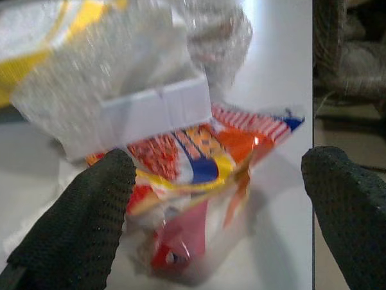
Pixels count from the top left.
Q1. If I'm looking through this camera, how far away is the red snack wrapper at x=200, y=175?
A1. 0.155 metres

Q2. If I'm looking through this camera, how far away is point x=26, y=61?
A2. 0.163 metres

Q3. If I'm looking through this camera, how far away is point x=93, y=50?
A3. 0.129 metres

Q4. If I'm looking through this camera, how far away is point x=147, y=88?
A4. 0.155 metres

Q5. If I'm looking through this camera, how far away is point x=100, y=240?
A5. 0.069 metres

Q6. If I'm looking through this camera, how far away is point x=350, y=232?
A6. 0.069 metres

